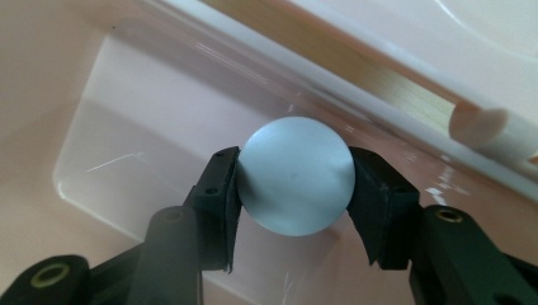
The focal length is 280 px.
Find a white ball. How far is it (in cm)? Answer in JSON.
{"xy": [296, 170], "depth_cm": 9.0}
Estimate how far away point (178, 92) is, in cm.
18.2
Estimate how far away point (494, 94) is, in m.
0.169
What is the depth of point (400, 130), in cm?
17.6
